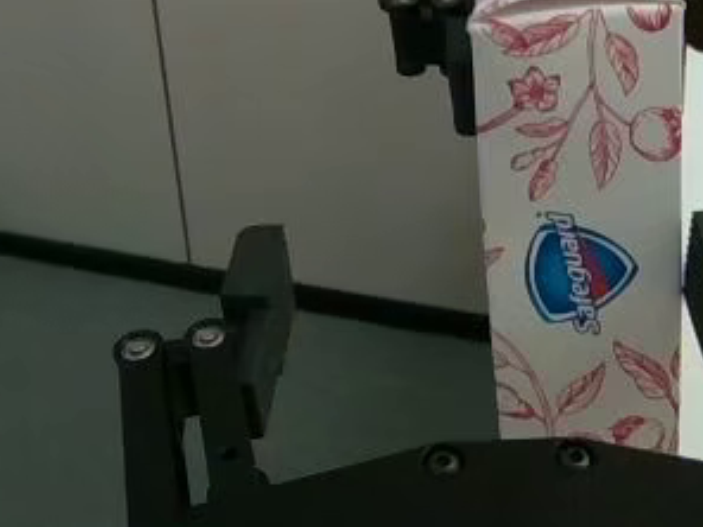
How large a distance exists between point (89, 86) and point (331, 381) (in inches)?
18.48

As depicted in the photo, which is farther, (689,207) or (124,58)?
(124,58)

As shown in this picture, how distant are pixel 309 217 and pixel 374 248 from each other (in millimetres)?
89

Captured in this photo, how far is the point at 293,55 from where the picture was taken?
1.018 m

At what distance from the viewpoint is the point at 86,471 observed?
3.716 feet

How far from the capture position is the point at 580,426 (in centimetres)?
18.9

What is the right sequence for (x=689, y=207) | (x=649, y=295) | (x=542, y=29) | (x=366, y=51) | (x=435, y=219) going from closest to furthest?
(x=542, y=29) < (x=649, y=295) < (x=689, y=207) < (x=366, y=51) < (x=435, y=219)

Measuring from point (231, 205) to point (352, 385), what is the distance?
0.275 meters

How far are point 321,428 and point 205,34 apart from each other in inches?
19.26

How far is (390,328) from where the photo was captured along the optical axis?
1278 millimetres

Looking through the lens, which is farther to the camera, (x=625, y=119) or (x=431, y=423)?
(x=431, y=423)

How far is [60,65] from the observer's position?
3.680ft

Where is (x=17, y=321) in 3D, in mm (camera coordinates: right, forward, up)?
(-443, 1327, -73)

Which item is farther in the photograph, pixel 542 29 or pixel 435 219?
pixel 435 219

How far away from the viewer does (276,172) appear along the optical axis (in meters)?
1.145

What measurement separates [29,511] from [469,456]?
1.068 m

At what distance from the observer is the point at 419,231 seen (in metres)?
1.149

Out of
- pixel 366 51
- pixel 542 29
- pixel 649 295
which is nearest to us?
pixel 542 29

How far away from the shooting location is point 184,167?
1181mm

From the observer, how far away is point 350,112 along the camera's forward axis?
3.442ft

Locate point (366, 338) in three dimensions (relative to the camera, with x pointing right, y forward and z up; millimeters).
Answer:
(23, 1275, -97)

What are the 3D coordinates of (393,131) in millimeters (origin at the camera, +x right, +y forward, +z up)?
(47, 1052, 149)

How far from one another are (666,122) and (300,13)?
860 mm
